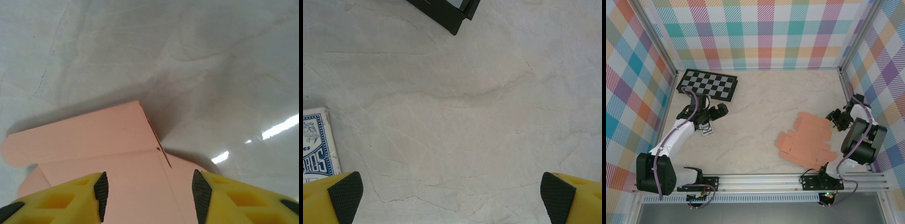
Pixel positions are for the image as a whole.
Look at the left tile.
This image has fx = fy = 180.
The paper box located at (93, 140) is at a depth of 15.5 cm.
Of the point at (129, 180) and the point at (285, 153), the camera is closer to the point at (285, 153).
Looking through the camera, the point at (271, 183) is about 11.7 cm away.
